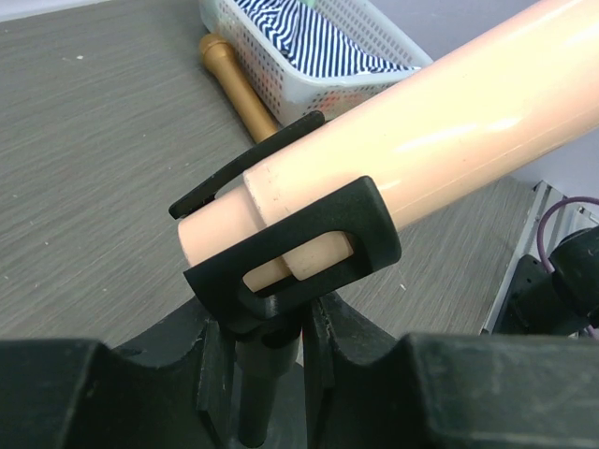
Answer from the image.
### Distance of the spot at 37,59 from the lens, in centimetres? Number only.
48.0

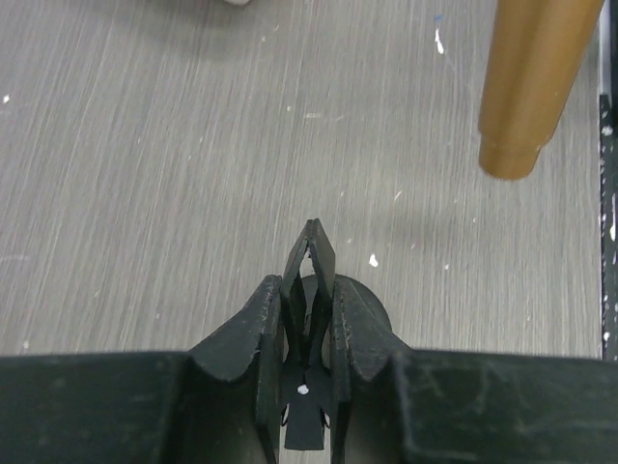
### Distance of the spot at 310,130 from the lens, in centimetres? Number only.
40.4

